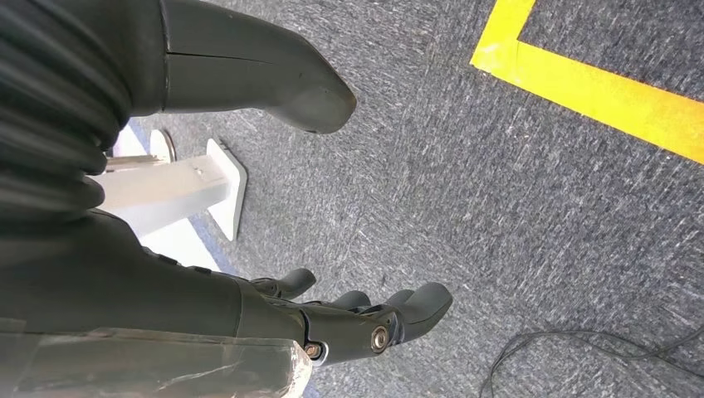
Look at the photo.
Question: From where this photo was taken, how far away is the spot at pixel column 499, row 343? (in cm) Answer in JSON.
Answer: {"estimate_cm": 72.2}

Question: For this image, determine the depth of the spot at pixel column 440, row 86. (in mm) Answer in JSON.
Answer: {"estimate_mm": 743}

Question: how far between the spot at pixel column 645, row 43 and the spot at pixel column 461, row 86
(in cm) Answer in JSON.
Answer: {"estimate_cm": 28.7}

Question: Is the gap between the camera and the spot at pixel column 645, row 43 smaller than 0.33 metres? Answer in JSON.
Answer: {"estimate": false}

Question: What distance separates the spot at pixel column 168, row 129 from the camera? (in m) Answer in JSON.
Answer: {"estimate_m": 2.004}

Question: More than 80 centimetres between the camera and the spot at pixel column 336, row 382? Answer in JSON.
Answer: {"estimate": true}

